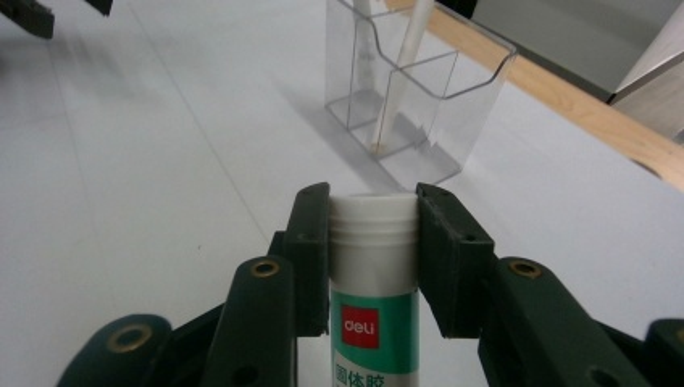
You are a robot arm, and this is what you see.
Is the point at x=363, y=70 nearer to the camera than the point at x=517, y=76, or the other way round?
The point at x=363, y=70.
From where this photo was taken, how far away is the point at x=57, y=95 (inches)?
~12.2 inches.
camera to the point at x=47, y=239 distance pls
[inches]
~8.6 inches.
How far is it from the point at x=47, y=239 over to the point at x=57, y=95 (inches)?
~6.4 inches.
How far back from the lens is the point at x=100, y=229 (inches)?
~8.9 inches.
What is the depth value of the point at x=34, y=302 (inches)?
~7.6 inches.
